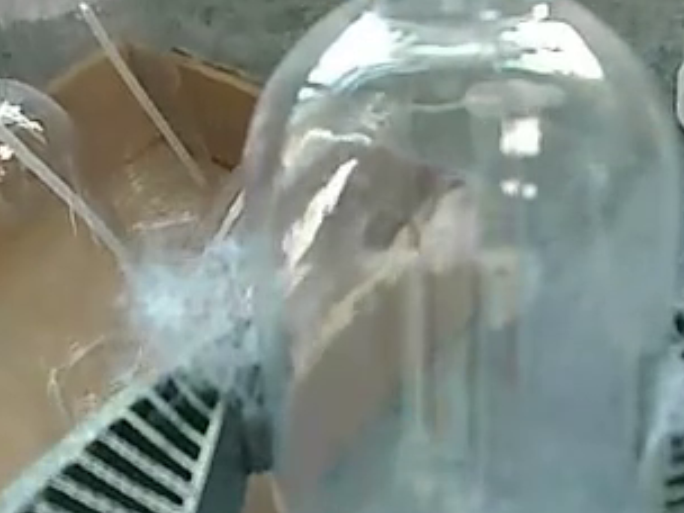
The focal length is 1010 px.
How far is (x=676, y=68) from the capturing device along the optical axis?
0.328 meters

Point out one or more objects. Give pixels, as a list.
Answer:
- uncapped clear bottle (457,280)

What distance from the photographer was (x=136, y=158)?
34.3 cm

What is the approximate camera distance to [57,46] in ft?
0.880

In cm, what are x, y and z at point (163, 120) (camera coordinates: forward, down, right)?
(32.0, -4.3, -5.7)

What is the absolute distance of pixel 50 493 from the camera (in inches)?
3.88

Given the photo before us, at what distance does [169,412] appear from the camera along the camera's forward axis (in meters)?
0.113

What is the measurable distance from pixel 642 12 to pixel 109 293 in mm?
207

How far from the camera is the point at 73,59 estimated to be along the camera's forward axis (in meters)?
0.274

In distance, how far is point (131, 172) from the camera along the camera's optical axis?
1.118 ft

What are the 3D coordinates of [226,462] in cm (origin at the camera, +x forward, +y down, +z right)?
(11.3, 2.2, -1.3)

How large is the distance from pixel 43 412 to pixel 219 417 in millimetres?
178

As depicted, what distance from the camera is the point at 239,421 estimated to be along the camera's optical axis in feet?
0.389
